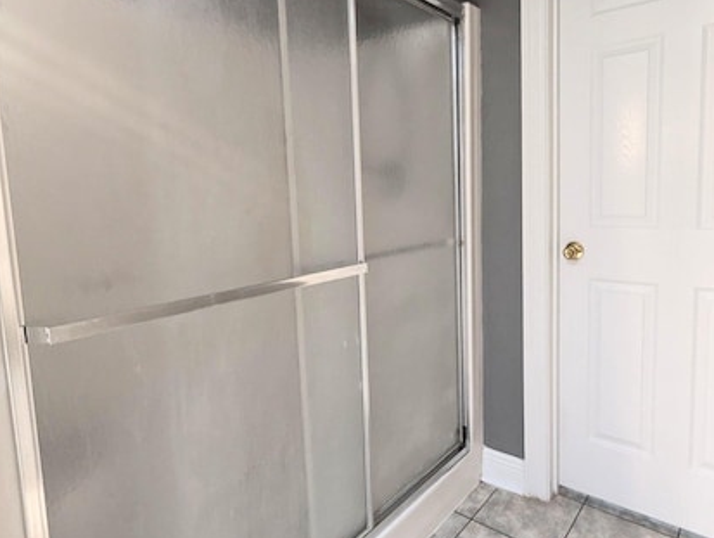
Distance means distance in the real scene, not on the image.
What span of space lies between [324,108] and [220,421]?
79 cm

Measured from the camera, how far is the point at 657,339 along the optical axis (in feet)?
4.80

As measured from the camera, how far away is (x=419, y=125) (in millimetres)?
1553

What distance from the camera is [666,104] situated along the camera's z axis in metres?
1.31

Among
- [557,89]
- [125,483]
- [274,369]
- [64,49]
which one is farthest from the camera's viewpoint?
[557,89]

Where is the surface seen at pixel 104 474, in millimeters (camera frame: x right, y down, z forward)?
(-445, 364, 941)

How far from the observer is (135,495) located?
987mm

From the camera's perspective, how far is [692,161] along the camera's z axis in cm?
129

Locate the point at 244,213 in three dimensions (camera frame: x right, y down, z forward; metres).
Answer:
(-0.24, -0.13, 1.08)

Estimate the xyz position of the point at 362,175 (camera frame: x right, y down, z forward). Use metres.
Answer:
(0.02, -0.28, 1.35)

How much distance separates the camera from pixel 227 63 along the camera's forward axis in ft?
3.33

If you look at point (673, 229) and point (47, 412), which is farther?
point (673, 229)

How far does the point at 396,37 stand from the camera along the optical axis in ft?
4.71

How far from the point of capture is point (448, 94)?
64.3 inches

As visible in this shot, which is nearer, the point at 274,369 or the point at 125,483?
the point at 125,483

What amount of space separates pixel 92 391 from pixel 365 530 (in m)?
0.92

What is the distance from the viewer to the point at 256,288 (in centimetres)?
111

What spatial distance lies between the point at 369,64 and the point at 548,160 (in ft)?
2.26

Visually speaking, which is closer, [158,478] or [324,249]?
[158,478]

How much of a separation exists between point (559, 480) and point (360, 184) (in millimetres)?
1359

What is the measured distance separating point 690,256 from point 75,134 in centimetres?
160

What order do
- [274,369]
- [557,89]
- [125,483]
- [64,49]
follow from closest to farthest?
[64,49], [125,483], [274,369], [557,89]

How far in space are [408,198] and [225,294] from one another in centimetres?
73
